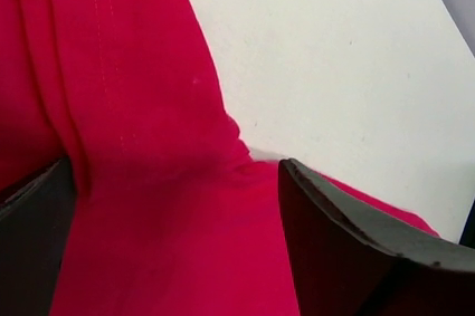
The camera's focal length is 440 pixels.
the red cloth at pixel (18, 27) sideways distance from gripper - left by 5.1 cm
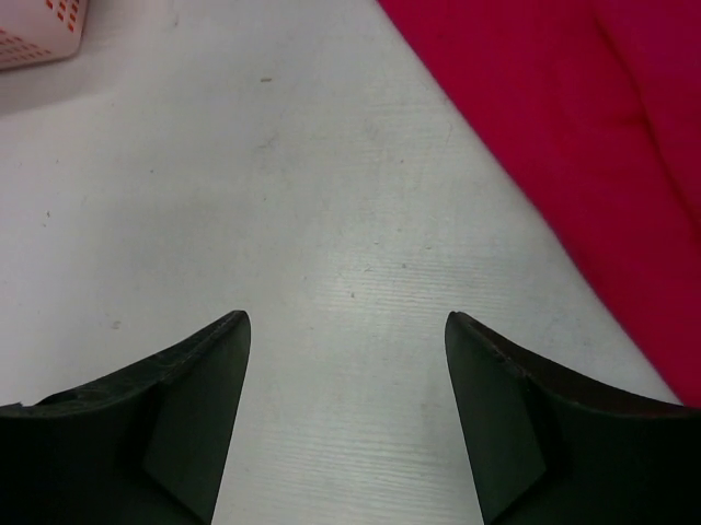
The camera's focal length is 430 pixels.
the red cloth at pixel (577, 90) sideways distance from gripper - right by 14.7 cm
